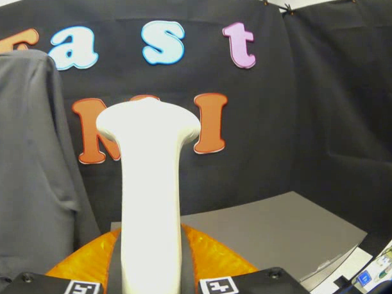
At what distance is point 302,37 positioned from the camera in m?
0.981

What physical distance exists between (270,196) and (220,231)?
883 mm

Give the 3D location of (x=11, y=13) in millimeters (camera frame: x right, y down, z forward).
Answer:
(-883, -813, 525)

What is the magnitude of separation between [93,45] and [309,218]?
1047mm

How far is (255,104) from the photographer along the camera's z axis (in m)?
1.037

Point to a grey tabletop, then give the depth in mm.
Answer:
(288, 227), 426 mm

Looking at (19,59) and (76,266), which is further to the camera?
(19,59)

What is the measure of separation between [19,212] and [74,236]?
0.089m

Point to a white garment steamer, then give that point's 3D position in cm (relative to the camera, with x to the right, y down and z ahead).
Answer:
[149,204], at (-2.5, 3.8, 11.4)

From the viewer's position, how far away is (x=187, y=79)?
0.898 m

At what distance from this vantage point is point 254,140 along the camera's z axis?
1079 millimetres

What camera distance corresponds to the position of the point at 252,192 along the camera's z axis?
1.153 meters

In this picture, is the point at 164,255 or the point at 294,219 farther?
the point at 294,219

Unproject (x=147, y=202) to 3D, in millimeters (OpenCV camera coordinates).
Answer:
(-27, 37, 115)

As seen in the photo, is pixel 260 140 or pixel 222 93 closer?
pixel 222 93

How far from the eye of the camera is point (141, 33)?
0.786m

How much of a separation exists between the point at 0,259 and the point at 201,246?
333 mm

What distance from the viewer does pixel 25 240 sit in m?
0.182

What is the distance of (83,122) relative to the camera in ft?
2.593
